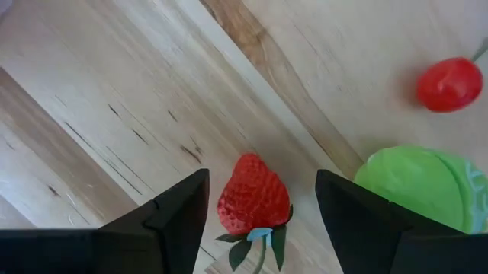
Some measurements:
(1) If the picture were mirrored top-to-bottom, would the red cherry at (x=448, y=84) then sit nearer the bottom edge than the red toy strawberry at (x=252, y=202)?
Solution: yes
(2) Seen from in front of a backlit sign showing this photo, does the red cherry at (x=448, y=84) appear to the right or left of the red toy strawberry at (x=252, y=202)?
Solution: right
(3) Which way should the camera pan to push the red cherry at (x=448, y=84) further from the centre of the view, right or left?
Solution: left
